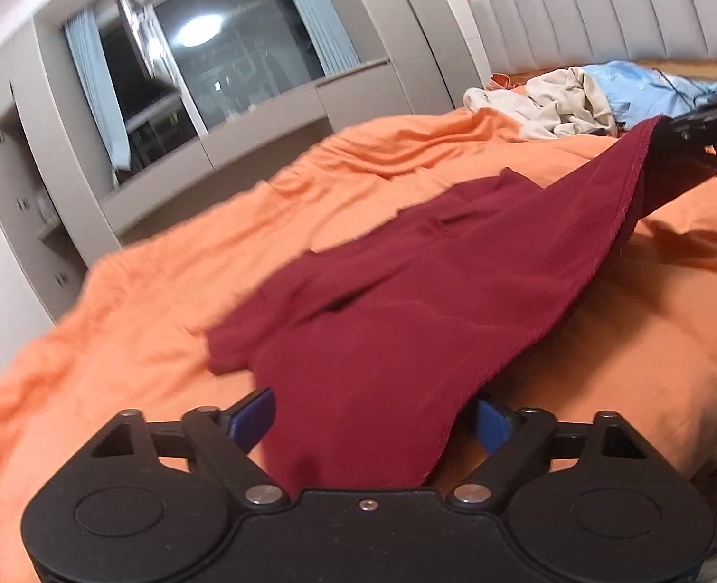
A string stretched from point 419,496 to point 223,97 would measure 292.2 cm.
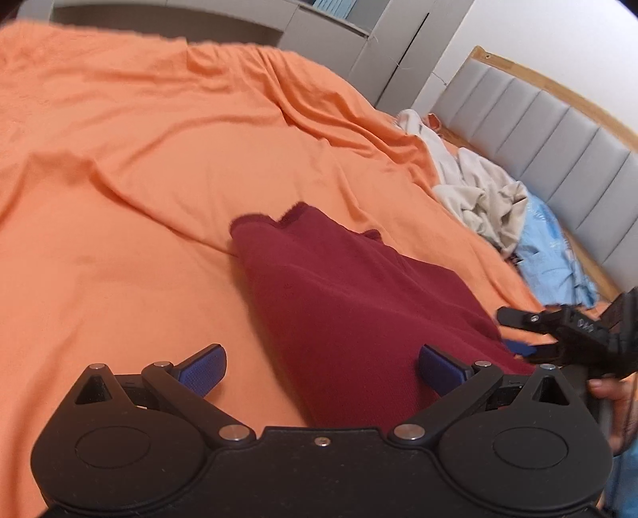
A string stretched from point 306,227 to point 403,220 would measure 22.0 cm.
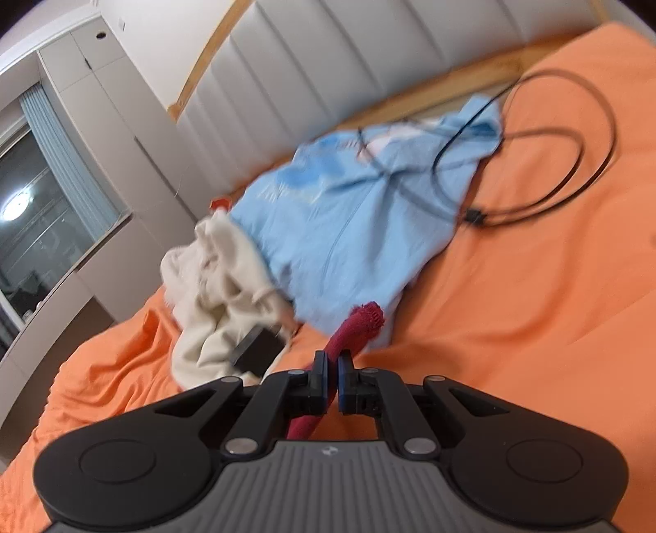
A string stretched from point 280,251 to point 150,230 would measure 152.3 cm.
